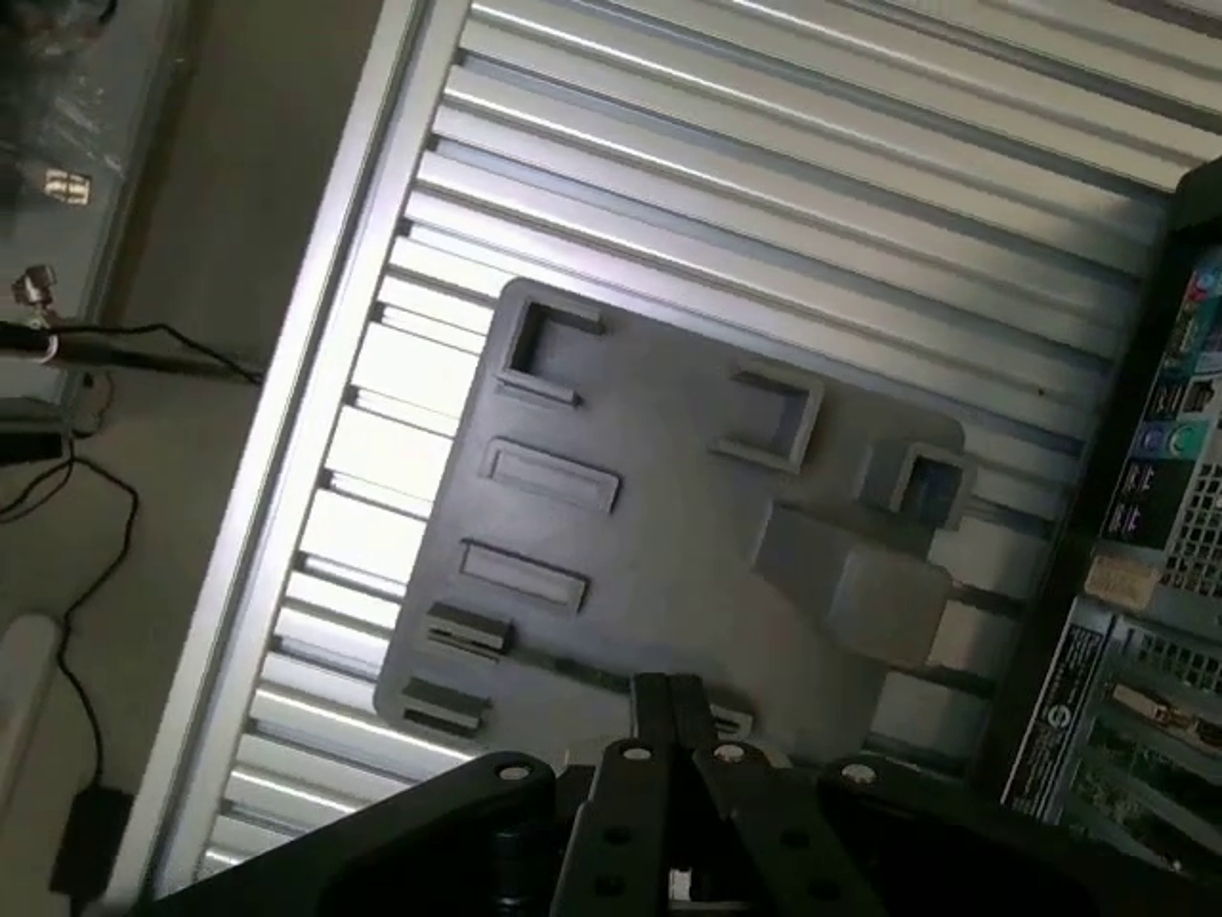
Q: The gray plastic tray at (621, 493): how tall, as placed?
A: 14.7 centimetres
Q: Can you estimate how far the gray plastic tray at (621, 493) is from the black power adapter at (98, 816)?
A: 134.1 centimetres
